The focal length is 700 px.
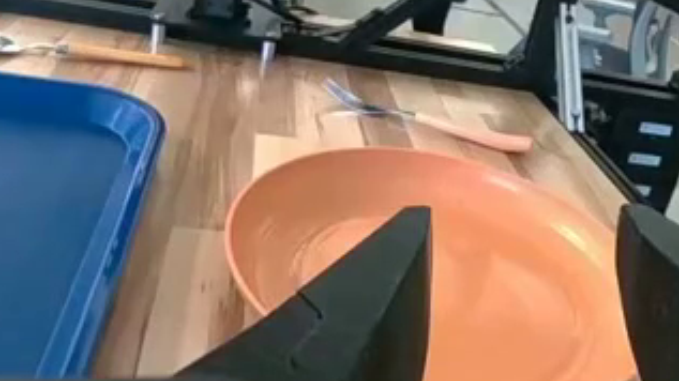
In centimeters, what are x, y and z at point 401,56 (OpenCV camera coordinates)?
(7.0, -15.0, 77.1)

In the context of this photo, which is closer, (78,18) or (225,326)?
(225,326)

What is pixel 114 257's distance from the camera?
378mm

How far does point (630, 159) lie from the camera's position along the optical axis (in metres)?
0.845

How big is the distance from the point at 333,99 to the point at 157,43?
188 mm

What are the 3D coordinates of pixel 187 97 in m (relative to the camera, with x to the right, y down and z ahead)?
(-0.125, -0.080, 0.615)

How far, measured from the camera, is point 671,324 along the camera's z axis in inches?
3.14

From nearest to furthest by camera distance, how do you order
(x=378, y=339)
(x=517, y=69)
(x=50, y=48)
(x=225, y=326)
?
(x=378, y=339)
(x=225, y=326)
(x=50, y=48)
(x=517, y=69)

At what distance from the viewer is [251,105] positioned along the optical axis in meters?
0.624

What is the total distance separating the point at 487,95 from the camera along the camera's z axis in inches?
29.92

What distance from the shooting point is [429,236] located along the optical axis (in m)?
0.100

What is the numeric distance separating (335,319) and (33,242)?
1.225ft

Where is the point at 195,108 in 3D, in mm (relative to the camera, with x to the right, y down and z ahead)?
(-115, -70, 600)

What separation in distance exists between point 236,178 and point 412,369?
0.429 meters

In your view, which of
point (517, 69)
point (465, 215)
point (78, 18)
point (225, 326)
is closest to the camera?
point (225, 326)

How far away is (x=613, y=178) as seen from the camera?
0.619m

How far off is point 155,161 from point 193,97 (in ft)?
0.504

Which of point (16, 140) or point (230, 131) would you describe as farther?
point (230, 131)

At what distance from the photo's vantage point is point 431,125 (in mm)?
649

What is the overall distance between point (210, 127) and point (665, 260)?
1.685ft

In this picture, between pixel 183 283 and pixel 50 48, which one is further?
pixel 50 48

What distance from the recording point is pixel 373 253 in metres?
0.088

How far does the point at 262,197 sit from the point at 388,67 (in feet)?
1.268
